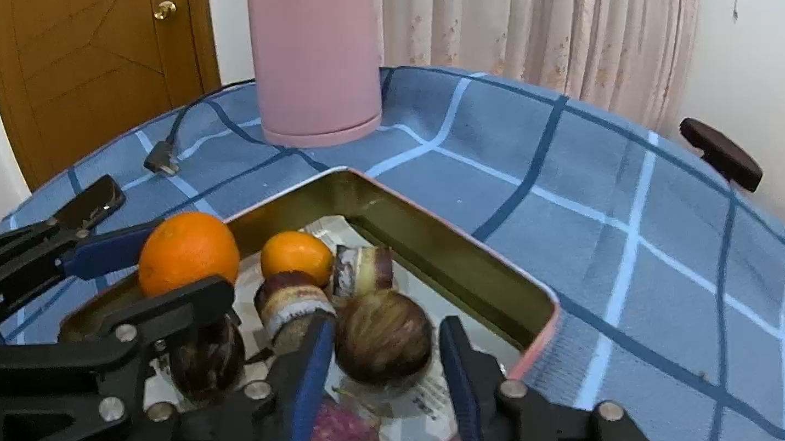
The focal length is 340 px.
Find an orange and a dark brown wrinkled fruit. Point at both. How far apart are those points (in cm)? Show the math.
Orange: pixel (192, 246), depth ≈ 11.2 cm
Dark brown wrinkled fruit: pixel (384, 333), depth ≈ 10.9 cm
Difference in the image plane ≈ 7.8 cm
Depth difference = 11.2 − 10.9 = 0.3 cm
Straight-line distance = √(difference in the image plane² + depth difference²) = √(7.8² + 0.3²) = 7.8 cm
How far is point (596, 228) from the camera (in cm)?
22.5
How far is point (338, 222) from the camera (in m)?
0.221
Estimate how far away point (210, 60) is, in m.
0.808
